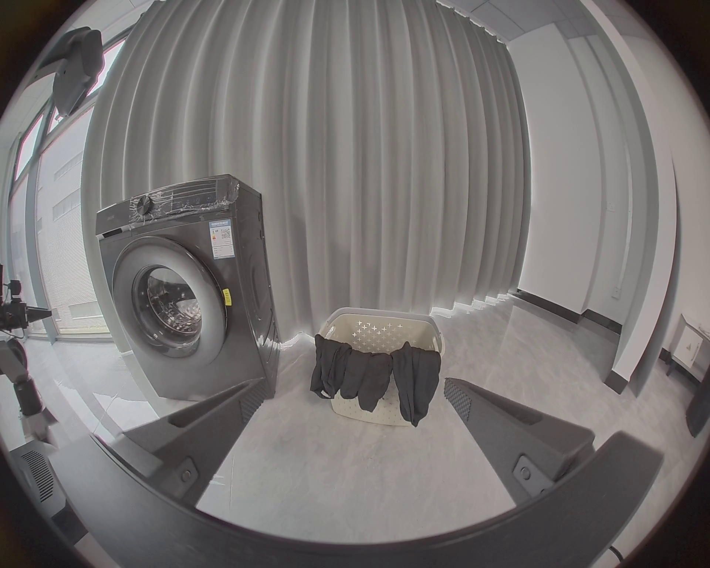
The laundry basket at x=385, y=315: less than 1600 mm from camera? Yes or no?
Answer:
yes
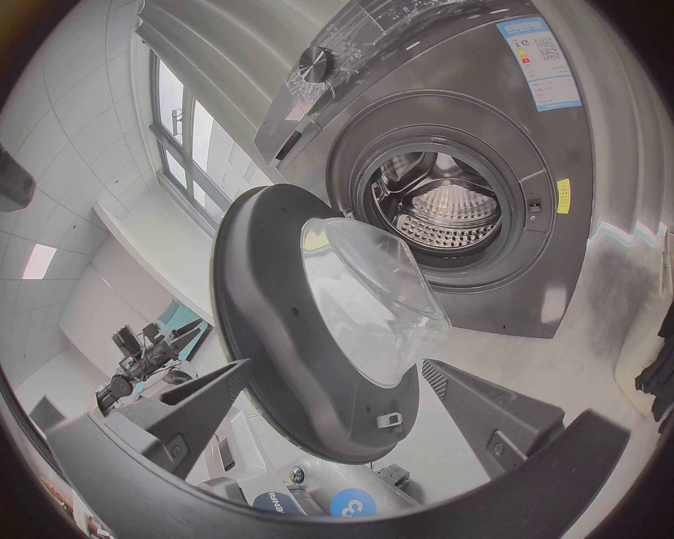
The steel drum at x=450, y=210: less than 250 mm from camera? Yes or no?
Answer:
no
